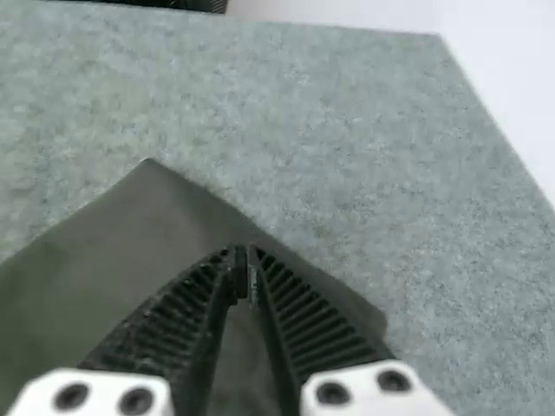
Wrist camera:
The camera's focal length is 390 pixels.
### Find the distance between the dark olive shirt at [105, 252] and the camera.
roughly 7.9 inches

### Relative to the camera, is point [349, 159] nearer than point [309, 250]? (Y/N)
N

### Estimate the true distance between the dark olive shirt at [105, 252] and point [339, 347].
roughly 5.9 inches

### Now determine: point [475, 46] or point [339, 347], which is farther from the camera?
point [475, 46]

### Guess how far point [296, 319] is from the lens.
roughly 3.9 inches

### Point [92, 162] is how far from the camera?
roughly 9.5 inches

